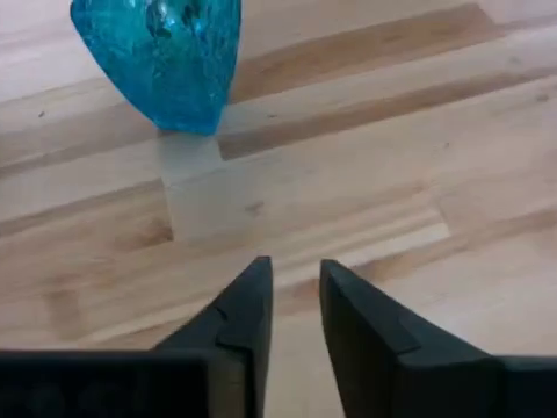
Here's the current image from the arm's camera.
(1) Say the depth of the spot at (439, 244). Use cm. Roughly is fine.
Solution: About 21 centimetres.
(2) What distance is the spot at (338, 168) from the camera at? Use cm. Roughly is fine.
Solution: About 23 centimetres.
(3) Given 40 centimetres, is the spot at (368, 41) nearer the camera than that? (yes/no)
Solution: Yes.
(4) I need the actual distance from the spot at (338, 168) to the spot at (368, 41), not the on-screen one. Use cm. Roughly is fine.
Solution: About 12 centimetres.
